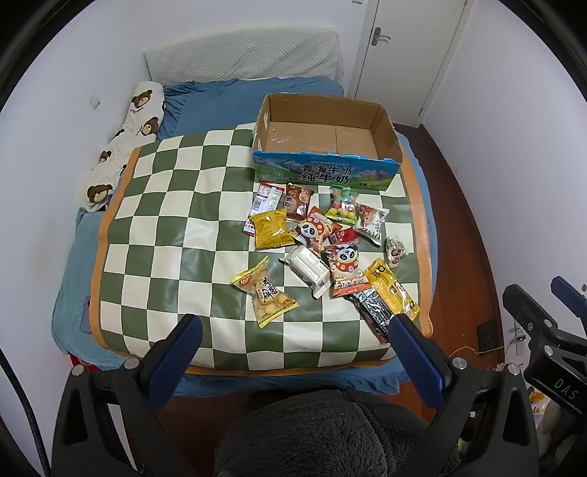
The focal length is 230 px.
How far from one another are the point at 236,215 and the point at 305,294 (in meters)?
0.174

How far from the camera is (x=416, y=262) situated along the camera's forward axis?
36.4 centimetres

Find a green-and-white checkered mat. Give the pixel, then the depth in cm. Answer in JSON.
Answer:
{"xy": [176, 235], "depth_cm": 33.7}

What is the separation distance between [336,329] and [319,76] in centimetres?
151.8

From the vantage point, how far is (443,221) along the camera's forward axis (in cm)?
144.1

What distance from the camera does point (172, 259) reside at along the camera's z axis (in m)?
0.327

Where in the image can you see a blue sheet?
[73, 264]

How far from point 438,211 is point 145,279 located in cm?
183.3

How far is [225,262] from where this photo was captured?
338mm

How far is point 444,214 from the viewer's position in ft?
4.817

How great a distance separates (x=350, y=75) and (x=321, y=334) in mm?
1599

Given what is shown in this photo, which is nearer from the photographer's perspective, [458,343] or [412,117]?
[458,343]

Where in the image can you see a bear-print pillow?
(128,136)

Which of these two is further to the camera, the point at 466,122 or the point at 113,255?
the point at 466,122

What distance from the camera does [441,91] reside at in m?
1.204

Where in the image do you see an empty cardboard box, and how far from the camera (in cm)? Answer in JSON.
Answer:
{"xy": [327, 176], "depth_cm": 39.6}

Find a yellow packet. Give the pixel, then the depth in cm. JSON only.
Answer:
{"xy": [272, 229], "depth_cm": 36.2}

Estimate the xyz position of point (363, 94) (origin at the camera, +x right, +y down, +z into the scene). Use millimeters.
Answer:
(538, -1160, 1355)

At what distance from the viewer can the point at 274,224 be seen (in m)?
0.367

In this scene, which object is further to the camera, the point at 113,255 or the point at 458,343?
the point at 458,343

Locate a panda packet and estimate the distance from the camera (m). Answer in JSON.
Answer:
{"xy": [345, 268], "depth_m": 0.342}

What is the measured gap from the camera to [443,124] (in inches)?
59.18

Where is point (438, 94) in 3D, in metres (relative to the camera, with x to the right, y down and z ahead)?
(1.214, -1.277, 1.237)
